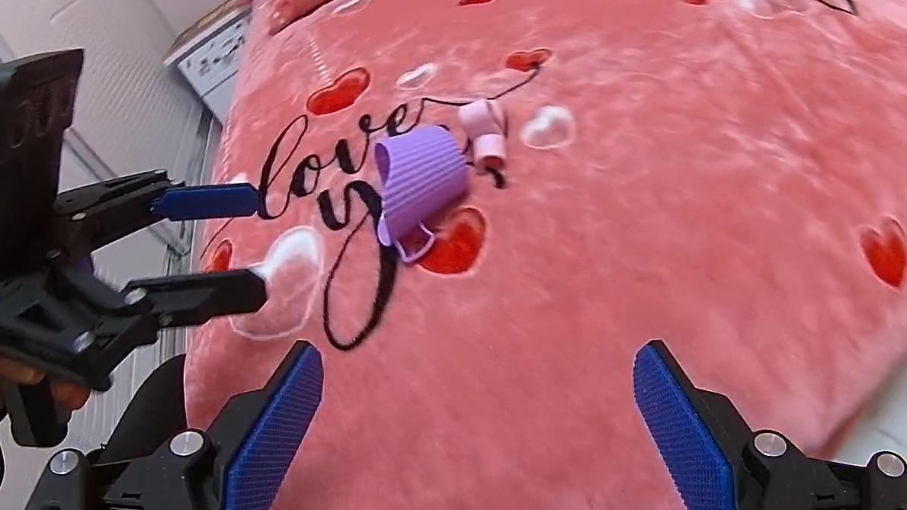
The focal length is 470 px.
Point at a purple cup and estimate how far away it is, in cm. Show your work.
Pixel: (421, 167)
Edge pixels: (419, 127), (424, 254)
Apparent size = √((424 - 419)² + (254 - 127)²) = 127 px
Physical size ≈ 8.9 cm
Depth = focal length × physical size / apparent size = 470 × 8.9 / 127 = 32.9 cm
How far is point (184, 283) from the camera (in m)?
0.143
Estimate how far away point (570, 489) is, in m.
0.210
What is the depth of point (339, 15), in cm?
74.4
